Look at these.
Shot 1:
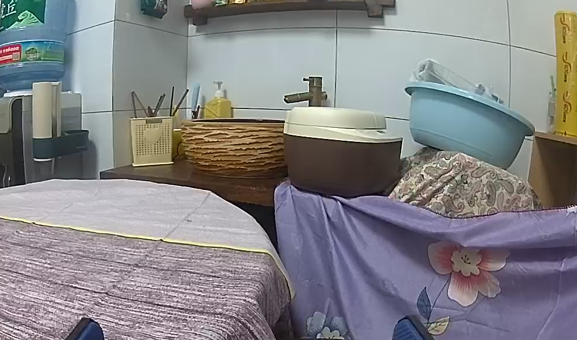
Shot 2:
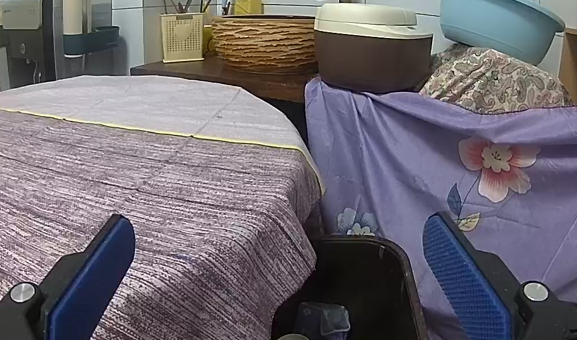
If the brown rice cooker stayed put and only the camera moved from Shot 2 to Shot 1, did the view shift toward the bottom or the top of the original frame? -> the top
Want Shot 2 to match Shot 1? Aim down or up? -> up
